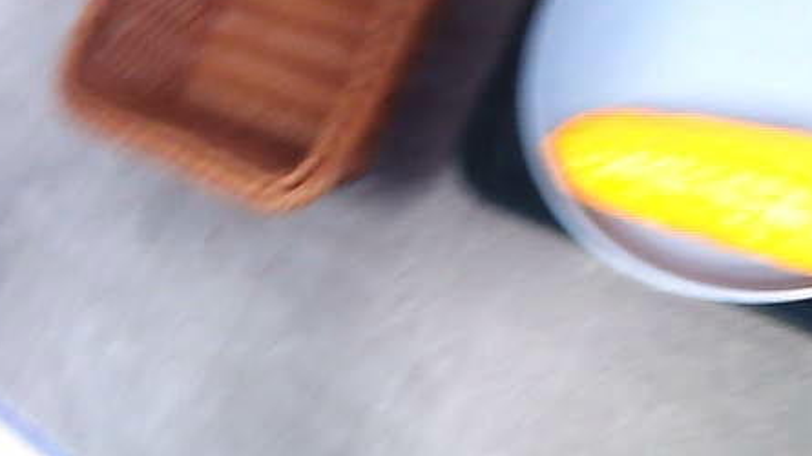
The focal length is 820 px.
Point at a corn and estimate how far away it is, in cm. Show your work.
Position in the image: (723, 194)
Opposite edges: (709, 244), (742, 122)
Size in pixels = sqrt((742 - 709)^2 + (244 - 122)^2) = 126 px
Real size ≈ 4.6 cm
Depth = focal length * real size / size in pixels = 820 * 4.6 / 126 = 29.9 cm
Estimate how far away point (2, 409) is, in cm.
48.7
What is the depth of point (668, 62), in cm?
36.0
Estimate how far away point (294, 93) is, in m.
0.43
